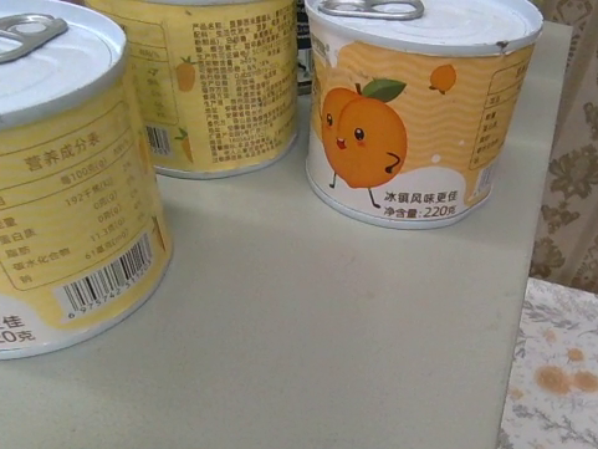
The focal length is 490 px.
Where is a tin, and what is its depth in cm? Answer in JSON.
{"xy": [419, 80], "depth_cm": 13.4}
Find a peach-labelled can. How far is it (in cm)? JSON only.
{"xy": [213, 61], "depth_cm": 15.6}
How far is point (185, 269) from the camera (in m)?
0.149
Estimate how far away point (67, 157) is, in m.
0.101
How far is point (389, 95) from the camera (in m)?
0.138
